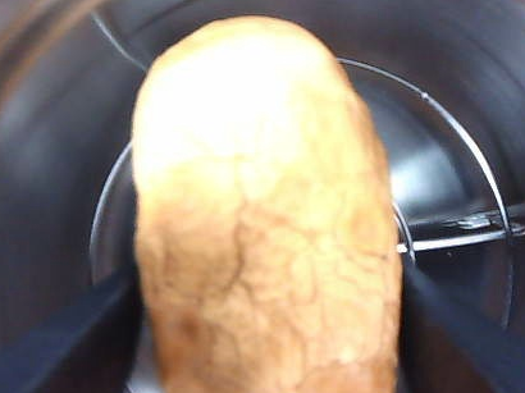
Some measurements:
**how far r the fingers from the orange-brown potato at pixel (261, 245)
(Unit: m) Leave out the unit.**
0.031

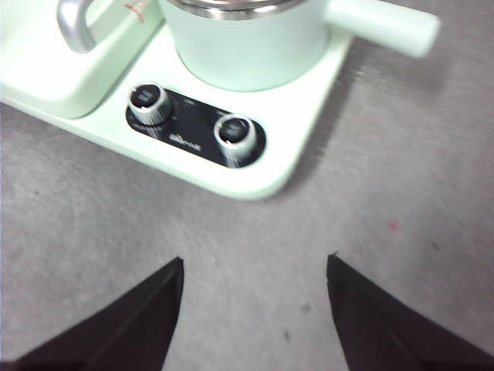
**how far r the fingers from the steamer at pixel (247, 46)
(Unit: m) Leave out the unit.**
0.199

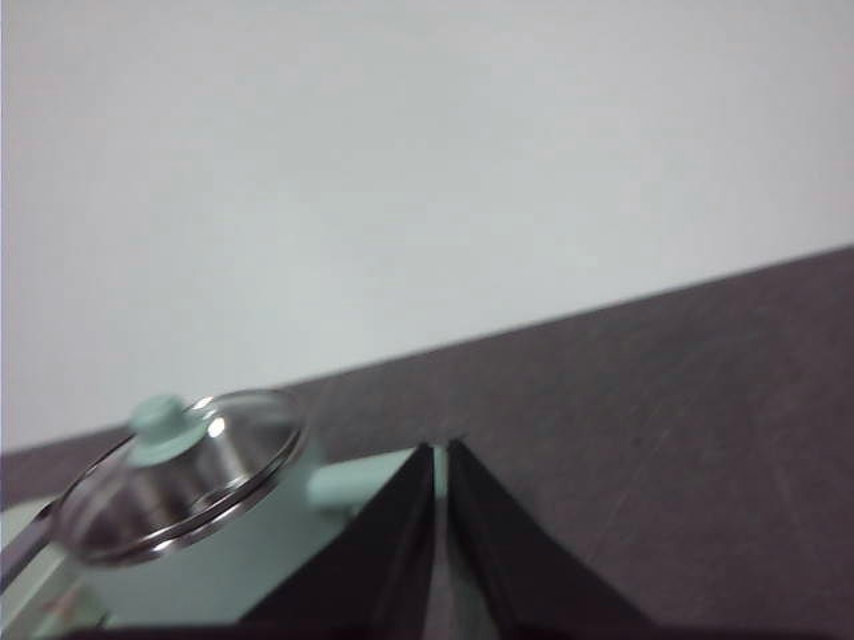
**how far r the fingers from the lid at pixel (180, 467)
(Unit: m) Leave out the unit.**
0.270

